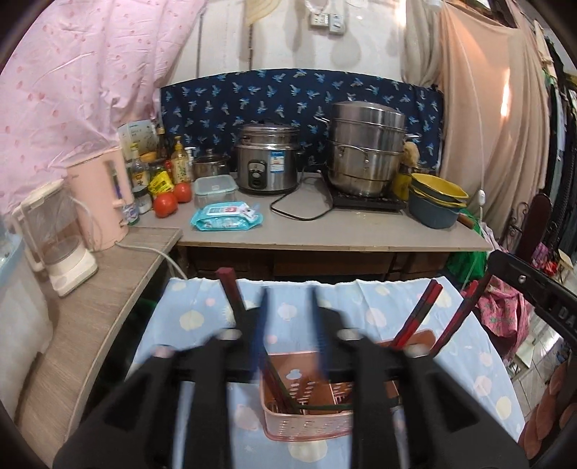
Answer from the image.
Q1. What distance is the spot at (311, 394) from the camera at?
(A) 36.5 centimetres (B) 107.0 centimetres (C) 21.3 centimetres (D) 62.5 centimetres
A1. (C)

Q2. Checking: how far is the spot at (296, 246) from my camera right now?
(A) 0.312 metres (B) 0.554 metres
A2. (B)

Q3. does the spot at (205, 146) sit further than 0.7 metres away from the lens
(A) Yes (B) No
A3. (A)

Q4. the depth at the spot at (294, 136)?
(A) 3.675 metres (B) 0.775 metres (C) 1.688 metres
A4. (B)

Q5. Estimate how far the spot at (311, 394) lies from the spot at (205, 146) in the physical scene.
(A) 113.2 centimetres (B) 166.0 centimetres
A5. (A)

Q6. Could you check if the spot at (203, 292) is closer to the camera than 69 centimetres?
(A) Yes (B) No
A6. (A)

